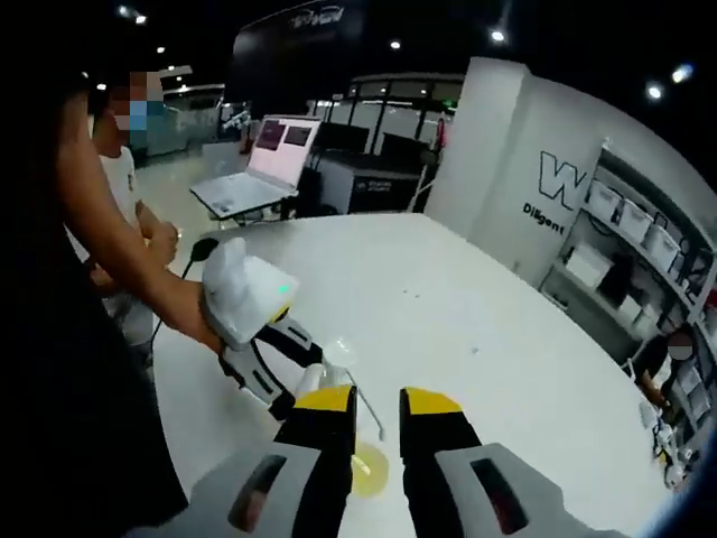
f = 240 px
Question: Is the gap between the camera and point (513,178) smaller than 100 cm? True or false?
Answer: false

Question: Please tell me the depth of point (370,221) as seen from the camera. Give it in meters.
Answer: approximately 0.978 m

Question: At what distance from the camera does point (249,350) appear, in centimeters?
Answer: approximately 19.6 cm

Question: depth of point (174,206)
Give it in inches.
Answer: approximately 86.4 in

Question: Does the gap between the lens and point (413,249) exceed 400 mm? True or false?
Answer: true

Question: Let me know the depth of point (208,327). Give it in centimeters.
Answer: approximately 17.7 cm

